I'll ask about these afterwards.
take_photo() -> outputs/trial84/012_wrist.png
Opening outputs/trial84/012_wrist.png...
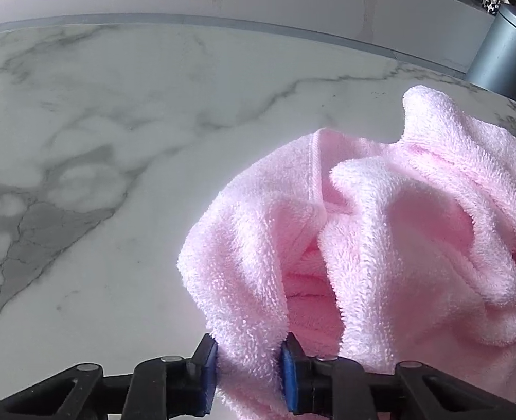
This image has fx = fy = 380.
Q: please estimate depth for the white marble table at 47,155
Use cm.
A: 23.3
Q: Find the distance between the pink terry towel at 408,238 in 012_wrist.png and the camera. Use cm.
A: 13.6
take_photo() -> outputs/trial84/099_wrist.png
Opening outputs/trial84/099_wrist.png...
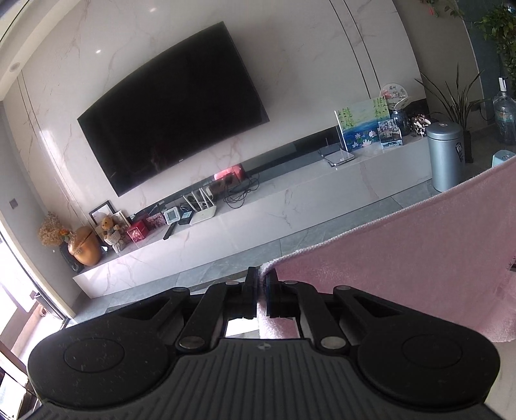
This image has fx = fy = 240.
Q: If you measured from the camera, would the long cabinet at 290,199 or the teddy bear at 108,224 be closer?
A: long cabinet
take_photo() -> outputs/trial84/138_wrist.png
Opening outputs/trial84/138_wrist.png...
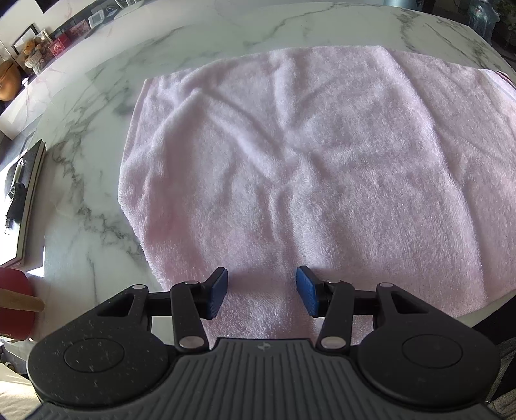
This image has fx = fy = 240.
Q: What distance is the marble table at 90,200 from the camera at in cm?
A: 21.6
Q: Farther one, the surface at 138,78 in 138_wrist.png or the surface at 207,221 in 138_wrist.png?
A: surface at 138,78 in 138_wrist.png
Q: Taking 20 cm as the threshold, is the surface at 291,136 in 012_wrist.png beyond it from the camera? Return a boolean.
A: true
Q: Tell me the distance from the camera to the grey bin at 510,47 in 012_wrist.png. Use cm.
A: 102.7
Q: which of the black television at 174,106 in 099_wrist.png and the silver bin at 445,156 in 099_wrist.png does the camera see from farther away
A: black television
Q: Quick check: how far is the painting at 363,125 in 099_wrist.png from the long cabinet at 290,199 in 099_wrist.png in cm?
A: 67.9
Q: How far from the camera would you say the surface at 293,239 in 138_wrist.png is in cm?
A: 17.5
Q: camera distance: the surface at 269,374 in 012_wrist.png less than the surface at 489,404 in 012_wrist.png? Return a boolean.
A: false
